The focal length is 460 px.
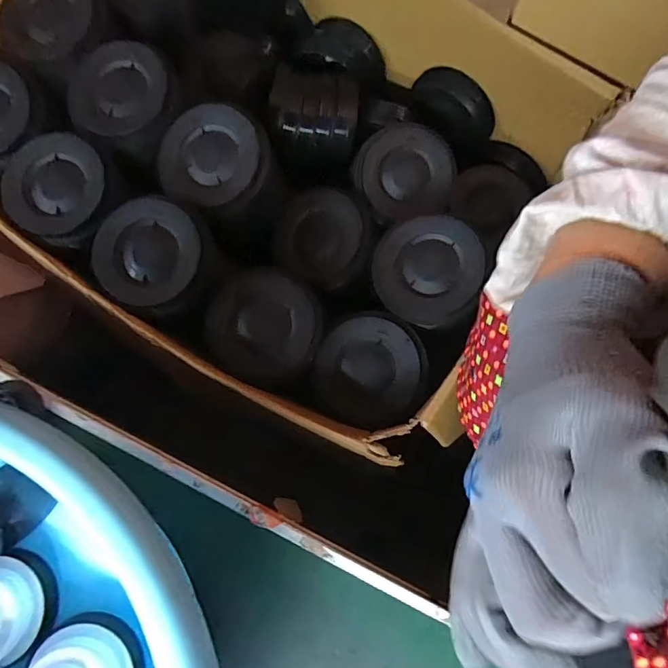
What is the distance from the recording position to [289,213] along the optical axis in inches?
20.23

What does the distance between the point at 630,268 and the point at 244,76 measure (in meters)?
0.53

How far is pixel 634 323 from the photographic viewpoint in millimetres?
205

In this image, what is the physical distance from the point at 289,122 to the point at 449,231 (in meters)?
0.28

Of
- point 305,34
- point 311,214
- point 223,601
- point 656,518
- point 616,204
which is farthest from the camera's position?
point 305,34

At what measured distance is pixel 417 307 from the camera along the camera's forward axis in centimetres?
48.9

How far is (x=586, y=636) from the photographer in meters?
0.17

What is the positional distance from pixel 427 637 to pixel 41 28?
710 mm

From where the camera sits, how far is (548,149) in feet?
1.94

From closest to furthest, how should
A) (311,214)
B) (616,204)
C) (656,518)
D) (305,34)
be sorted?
(656,518) < (616,204) < (311,214) < (305,34)

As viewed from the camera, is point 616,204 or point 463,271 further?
point 463,271

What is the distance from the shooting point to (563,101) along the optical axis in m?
0.52

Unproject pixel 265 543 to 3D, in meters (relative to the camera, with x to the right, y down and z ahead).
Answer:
(-0.053, 0.160, 0.353)

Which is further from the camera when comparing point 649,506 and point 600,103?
point 600,103

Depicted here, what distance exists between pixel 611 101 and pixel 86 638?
2.167 ft

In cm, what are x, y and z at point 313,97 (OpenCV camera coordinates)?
(-2.7, -30.8, 60.2)

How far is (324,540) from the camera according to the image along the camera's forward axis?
14.15 inches

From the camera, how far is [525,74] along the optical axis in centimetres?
51.7

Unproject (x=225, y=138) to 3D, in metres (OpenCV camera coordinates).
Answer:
(-0.114, -0.206, 0.488)

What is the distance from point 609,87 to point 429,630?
1.742ft

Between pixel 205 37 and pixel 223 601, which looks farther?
pixel 205 37

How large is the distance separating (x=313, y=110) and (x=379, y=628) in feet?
1.89

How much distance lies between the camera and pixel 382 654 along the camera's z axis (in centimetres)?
34.1
